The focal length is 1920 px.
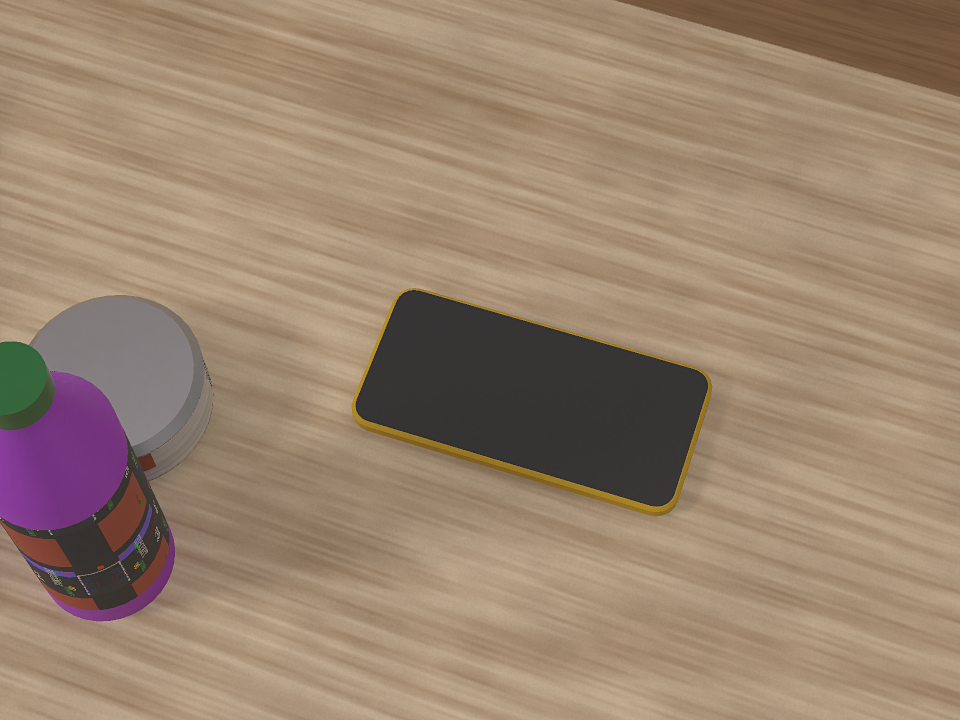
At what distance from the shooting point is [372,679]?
83.1cm

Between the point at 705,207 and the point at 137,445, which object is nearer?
the point at 137,445

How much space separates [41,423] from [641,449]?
0.283 meters

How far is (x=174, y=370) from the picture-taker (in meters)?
0.861

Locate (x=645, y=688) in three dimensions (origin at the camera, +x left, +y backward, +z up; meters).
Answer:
(-0.071, -0.825, -0.141)

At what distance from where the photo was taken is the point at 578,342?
89.2cm

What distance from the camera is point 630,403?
0.877 m

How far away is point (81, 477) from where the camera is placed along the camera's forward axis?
73.1cm

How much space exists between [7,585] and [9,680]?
0.044m

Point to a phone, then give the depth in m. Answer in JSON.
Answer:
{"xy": [534, 401], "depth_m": 0.879}

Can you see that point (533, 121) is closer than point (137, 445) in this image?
No

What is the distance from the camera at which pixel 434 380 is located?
885 millimetres

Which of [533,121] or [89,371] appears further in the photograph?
[533,121]

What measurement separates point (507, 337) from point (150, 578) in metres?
0.198

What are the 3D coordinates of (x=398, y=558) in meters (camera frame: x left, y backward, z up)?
(0.036, -0.855, -0.088)

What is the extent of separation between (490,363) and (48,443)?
0.241m

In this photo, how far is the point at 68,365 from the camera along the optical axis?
864 millimetres

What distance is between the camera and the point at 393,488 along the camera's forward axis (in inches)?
34.27
